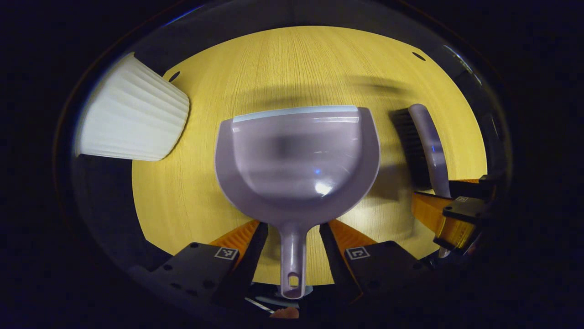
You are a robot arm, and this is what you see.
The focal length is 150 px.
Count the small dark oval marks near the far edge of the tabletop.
There are two small dark oval marks near the far edge.
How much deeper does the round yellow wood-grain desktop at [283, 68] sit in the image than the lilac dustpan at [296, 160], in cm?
4.0 cm.
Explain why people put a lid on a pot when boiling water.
A lid traps heat and steam, so the water boils faster.
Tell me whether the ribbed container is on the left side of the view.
Yes, the ribbed container is on the left side.
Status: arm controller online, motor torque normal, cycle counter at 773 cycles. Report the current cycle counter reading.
773 cycles
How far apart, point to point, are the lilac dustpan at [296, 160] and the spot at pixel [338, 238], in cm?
10.0 cm.
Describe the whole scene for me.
A wide-angle camera looks onto a yellow wood-grain tabletop with a lilac dustpan in the middle. A white ribbed container lies at the left and a purple brush with dark bristles is at the right. Black and orange gripper parts reach in from the bottom, and the surroundings are dark.
